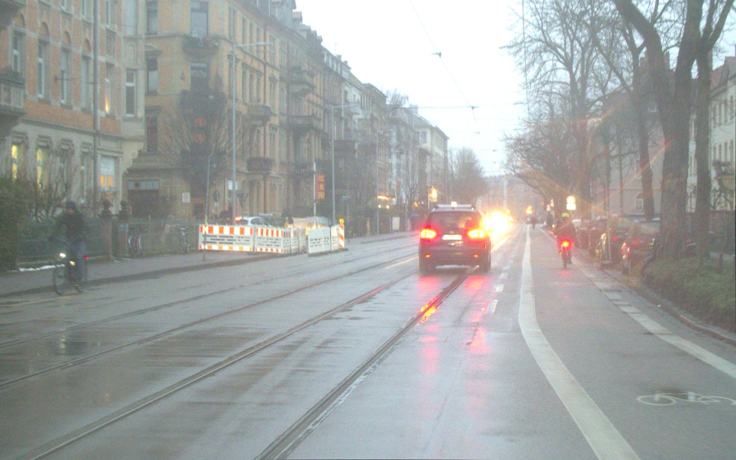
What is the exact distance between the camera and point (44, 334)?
16815 mm

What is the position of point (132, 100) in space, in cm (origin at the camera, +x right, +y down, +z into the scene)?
(-1066, -567, 6008)

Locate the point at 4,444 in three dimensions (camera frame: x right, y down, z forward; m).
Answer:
(-2.38, 1.43, 8.66)

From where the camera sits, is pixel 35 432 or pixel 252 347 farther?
pixel 252 347

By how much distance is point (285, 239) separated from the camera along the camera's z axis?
51028mm

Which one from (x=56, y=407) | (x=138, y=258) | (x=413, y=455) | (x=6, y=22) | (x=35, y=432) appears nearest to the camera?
(x=413, y=455)

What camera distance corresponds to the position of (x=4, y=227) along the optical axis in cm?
3123

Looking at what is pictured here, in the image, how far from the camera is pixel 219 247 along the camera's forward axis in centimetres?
5064

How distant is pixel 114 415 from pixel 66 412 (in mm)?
416

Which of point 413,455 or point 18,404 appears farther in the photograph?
point 18,404

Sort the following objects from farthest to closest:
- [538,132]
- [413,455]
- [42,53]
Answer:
[42,53]
[538,132]
[413,455]

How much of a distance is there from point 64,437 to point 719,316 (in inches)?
460

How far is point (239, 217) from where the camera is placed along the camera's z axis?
50.7 metres

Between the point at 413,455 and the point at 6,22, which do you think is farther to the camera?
the point at 6,22

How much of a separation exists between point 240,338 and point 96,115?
1229 centimetres

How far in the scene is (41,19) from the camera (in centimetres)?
4969

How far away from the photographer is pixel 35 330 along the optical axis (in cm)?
1706

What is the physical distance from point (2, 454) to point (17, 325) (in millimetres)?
9272

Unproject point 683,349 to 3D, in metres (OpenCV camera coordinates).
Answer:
(3.71, 1.43, 15.34)

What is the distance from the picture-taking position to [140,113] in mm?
61079

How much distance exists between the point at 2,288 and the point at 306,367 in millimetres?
25259

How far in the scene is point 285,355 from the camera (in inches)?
1993

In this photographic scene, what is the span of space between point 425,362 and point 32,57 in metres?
39.0
